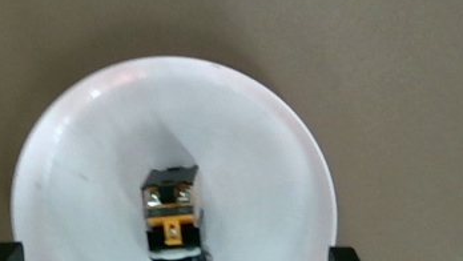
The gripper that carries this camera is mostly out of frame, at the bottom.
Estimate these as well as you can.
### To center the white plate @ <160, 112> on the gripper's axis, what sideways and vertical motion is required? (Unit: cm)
Shift 1.9 centimeters left and 2.1 centimeters up.

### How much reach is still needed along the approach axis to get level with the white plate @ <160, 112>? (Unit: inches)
5.3 inches or so.

